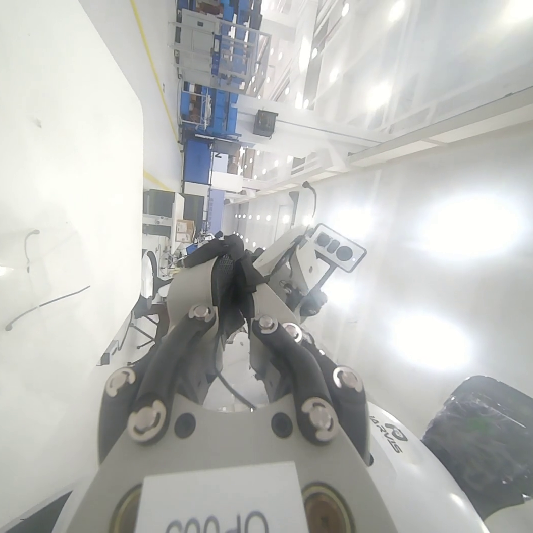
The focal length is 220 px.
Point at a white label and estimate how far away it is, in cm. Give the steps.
Location: (259, 498)
Edges: (141, 497), (301, 497)
Size in pixels = 301 − 141 = 160 px
Actual size ≈ 3.4 cm
Distance = focal length × actual size ÷ size in pixels = 220 × 3.4 ÷ 160 = 4.7 cm
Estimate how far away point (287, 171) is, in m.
6.61
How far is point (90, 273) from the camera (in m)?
0.42
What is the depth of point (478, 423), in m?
0.44
